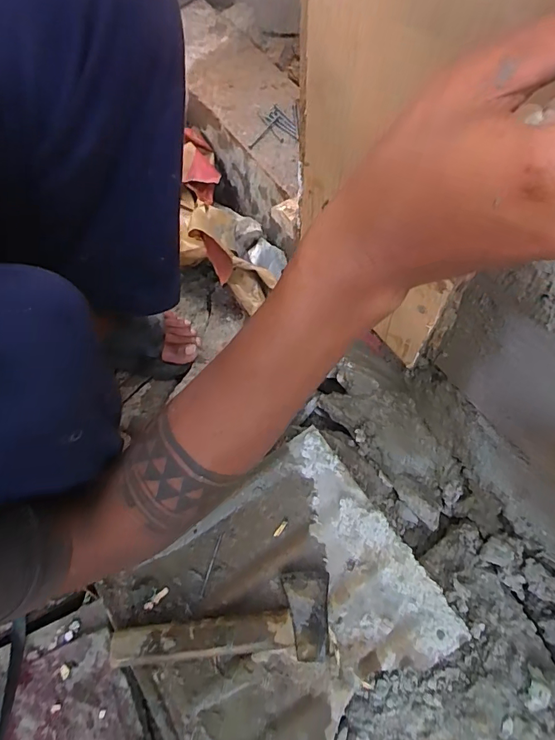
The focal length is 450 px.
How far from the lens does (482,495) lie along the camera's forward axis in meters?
0.558

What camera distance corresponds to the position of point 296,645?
0.491 metres

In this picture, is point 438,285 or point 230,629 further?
point 230,629

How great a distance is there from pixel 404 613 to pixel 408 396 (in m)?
0.264

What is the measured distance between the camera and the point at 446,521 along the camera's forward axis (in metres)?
0.595

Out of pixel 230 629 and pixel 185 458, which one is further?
pixel 230 629

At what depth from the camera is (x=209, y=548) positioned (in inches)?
22.06

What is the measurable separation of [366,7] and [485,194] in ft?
0.740

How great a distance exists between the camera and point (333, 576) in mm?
529

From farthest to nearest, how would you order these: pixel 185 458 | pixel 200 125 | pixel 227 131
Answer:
1. pixel 200 125
2. pixel 227 131
3. pixel 185 458

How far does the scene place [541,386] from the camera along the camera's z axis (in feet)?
1.212

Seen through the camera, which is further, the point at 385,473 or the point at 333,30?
the point at 385,473

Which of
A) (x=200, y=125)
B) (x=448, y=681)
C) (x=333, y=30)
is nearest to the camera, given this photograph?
(x=333, y=30)

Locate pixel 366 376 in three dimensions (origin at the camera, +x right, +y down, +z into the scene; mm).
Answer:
(128, 9, 644)

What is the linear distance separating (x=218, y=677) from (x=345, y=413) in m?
0.357

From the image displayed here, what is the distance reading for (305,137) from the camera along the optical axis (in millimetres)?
446

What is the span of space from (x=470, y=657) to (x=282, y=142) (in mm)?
729

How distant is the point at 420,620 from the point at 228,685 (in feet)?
0.761

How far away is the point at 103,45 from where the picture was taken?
34.0 centimetres

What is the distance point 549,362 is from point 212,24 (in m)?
0.841

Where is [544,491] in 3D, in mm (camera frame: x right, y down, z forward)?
(281, 128, 469)

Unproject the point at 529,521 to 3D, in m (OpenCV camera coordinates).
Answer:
(0.293, 0.177, 0.520)

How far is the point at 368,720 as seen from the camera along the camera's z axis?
0.507m
